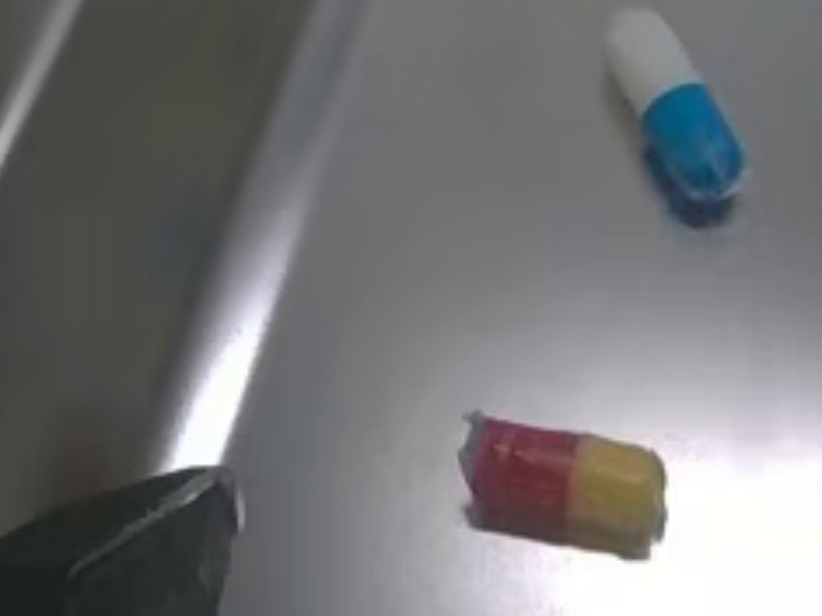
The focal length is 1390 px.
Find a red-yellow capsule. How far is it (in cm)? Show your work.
Pixel: (564, 481)
Edge pixels: (459, 467), (665, 508)
Apparent span = √((665 − 459)² + (508 − 467)²) = 210 px
True span ≈ 1.9 cm
Distance from the camera = focal length × true span / apparent span = 1390 × 1.9 / 210 = 12.6 cm
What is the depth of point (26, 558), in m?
0.076
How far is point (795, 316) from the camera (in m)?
0.137
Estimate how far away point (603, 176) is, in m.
0.145
